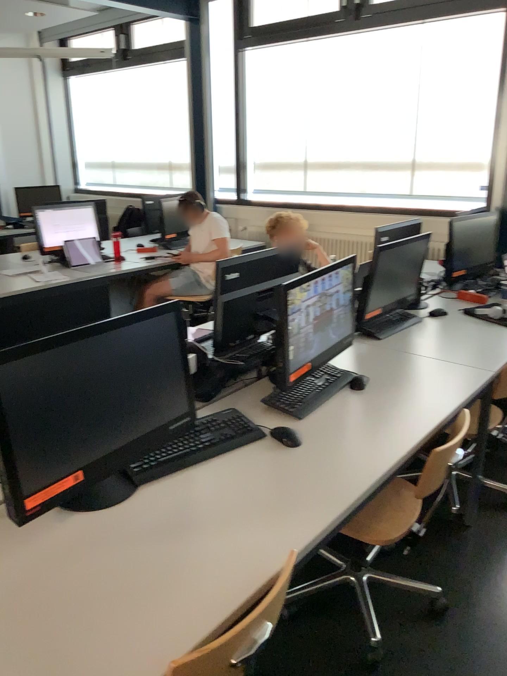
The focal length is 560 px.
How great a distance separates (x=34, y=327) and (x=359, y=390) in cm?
117

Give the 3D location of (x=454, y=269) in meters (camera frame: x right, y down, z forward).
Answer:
(1.32, -0.40, 3.67)

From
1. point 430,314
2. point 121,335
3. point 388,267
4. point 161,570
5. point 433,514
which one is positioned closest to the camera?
point 161,570

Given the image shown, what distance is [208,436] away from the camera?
1.75 m

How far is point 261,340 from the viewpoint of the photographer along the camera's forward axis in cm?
200

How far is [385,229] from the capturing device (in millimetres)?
2883

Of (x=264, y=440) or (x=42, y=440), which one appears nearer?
(x=42, y=440)

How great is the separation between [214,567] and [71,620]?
0.30 metres

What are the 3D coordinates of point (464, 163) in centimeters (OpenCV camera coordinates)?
(172, -135, 456)

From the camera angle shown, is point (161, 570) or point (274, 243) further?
point (274, 243)

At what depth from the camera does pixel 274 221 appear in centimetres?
277

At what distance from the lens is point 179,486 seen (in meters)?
1.52

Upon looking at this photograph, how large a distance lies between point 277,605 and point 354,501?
462mm

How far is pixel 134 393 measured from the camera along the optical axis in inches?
59.2

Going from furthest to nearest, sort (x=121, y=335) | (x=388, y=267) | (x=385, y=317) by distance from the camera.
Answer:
(x=385, y=317) > (x=388, y=267) > (x=121, y=335)

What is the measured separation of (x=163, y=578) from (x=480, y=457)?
1.90 metres

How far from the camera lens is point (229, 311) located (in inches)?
88.7

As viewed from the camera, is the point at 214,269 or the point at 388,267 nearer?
the point at 214,269

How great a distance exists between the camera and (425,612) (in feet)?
6.64

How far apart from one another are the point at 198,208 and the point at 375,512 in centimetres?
331

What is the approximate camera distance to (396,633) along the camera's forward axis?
194 centimetres

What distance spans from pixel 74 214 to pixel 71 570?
408 centimetres

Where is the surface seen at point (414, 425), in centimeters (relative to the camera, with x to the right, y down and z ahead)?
(54, 31, 187)
